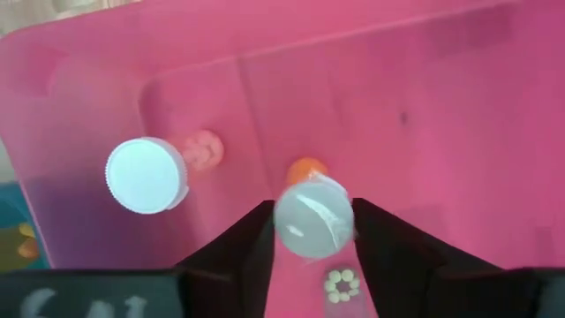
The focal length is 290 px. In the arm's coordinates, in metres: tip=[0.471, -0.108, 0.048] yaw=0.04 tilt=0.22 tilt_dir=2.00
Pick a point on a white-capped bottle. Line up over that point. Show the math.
White-capped bottle: pixel (312, 215)
Where the gripper would land: (311, 212)
Offset right in the picture ≈ 0.000 m
Offset up in the picture ≈ 0.005 m
Picture right, in the arm's axes = (cos(yaw), sin(yaw)) = (cos(0.04), sin(0.04)) = (0.999, 0.040)
Picture up, in the arm's axes = (-sin(yaw), cos(yaw)) = (-0.040, 0.999)
Move = offset right · picture right + offset up · picture up = 0.000 · (0.999, 0.040) + 0.005 · (-0.040, 0.999) = (0.000, 0.005) m
New position = tip + move = (0.471, -0.108) + (0.000, 0.005) = (0.471, -0.103) m
Distance to move = √(0.000² + 0.005²) = 0.005 m
Lined up to begin with (within 0.02 m)? 0.005 < 0.02, so yes
